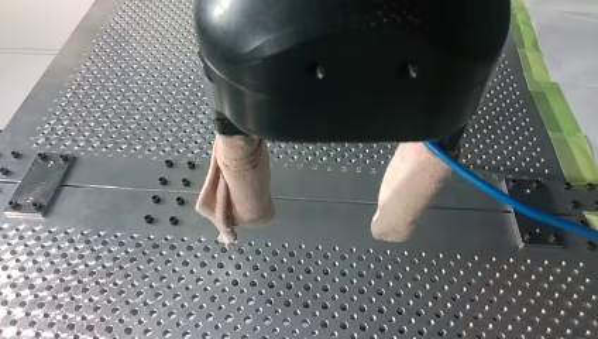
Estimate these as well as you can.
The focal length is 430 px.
Input: Compute the depth of the small bolted plate located at x=27, y=205 in camera coordinates.
Output: roughly 53.0 centimetres
Input: What does the small bolted plate located at x=27, y=205 measure lengthwise?
Output: roughly 9.5 centimetres
